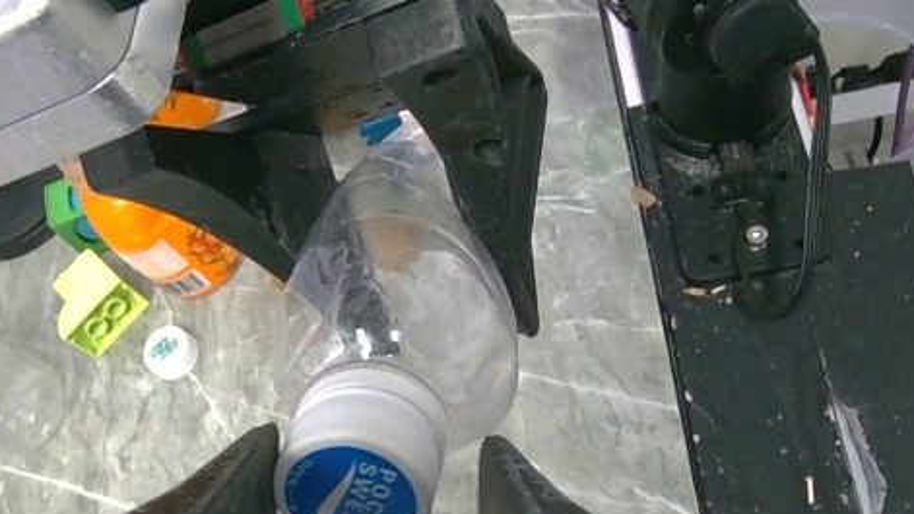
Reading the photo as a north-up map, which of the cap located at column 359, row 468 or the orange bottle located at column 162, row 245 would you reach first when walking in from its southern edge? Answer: the cap
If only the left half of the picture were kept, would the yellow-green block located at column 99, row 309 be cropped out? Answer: no
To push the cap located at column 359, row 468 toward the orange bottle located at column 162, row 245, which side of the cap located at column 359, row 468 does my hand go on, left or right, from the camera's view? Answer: right
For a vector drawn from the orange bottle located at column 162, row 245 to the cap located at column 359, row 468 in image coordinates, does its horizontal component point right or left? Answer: right
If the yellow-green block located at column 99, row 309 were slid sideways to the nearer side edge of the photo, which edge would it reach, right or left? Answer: left
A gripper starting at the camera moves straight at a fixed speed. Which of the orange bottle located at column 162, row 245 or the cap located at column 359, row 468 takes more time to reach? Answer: the orange bottle
